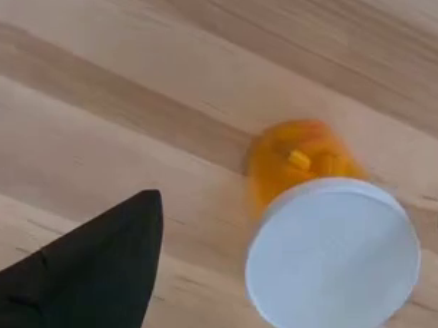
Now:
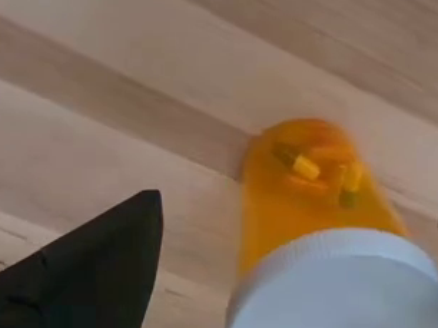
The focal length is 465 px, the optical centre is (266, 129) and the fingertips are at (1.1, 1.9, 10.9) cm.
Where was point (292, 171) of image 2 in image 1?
[288, 162]
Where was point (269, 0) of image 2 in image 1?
[265, 25]
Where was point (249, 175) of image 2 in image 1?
[253, 169]
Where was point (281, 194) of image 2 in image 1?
[279, 183]
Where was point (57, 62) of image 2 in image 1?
[95, 79]
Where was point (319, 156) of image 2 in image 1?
[311, 150]
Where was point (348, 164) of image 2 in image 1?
[335, 155]
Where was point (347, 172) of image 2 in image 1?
[334, 162]
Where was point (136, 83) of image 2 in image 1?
[158, 95]
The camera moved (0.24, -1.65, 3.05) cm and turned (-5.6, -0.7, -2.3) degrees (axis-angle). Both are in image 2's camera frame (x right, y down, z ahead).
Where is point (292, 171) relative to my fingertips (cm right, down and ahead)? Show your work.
Same point in image 1: (288, 162)
Lens distortion: small
With the camera's turn undone = (288, 162) rotated by (5.6, 0.7, 2.3) degrees = (293, 117)
Disparity in y = 117 - 171 = -54 px
Pixels from centre = 117 - 129 = -12 px
Depth = (focal length * move down - pixels from centre * move ahead) / disparity = (465 * (-1.65) - (-12) * 3.05) / (-54) = (-767.25 - (-36.6)) / (-54) = -730.65 / (-54) = 13.5 cm
Right of the camera = (x - centre x) * depth / focal length = (292 - 266) * 13.5 / 465 = 0.8 cm
Down from the camera = (y - centre y) * depth / focal length = (171 - 129) * 13.5 / 465 = 1.2 cm
Offset = (right, down, depth) - fingertips = (0.8, 1.2, 13.5) - (1.1, 1.9, 10.9) = (-0.3, -0.7, 2.6) cm
Between the fingers? no
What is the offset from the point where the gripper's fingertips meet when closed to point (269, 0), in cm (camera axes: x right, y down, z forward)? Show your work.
Same point in image 1: (265, 25)
Lens distortion: small
With the camera's turn undone = (265, 25) rotated by (5.6, 0.7, 2.3) degrees = (276, -24)
Disparity in y = -24 - 0 = -24 px
Pixels from centre = -24 - 129 = -153 px
Depth = (focal length * move down - pixels from centre * move ahead) / disparity = (465 * (-1.65) - (-153) * 3.05) / (-24) = (-767.25 - (-466.65)) / (-24) = -300.6 / (-24) = 12.5 cm
Right of the camera = (x - centre x) * depth / focal length = (269 - 266) * 12.5 / 465 = 0.1 cm
Down from the camera = (y - centre y) * depth / focal length = (0 - 129) * 12.5 / 465 = -3.5 cm
Offset = (right, down, depth) - fingertips = (0.1, -3.5, 12.5) - (1.1, 1.9, 10.9) = (-1.0, -5.4, 1.6) cm
Between the fingers? no
